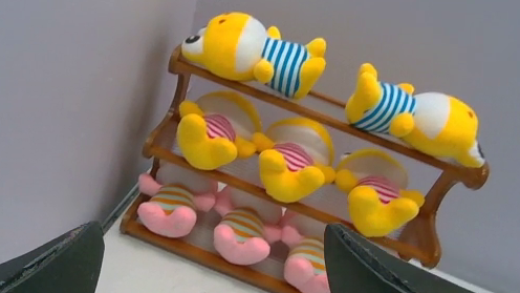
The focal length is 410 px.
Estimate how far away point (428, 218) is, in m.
0.69
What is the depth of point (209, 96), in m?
0.68
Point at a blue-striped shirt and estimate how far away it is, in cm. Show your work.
Location: (395, 102)
Endpoints: (374, 132), (402, 89)
Size in the image = √((402 - 374)² + (132 - 89)²) = 51 px
Actual size ≈ 7.0 cm
Depth = focal length · actual size / size in the image = 410 · 7.0 / 51 = 56.3 cm
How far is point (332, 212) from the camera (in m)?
0.65
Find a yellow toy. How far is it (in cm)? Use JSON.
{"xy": [296, 147], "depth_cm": 64.8}
